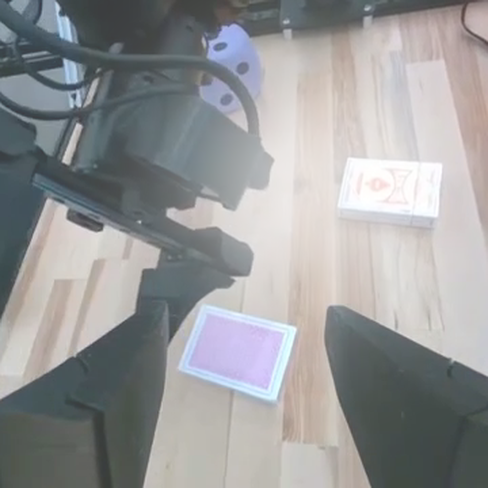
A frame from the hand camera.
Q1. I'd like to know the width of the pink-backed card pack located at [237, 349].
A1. 0.093 m.

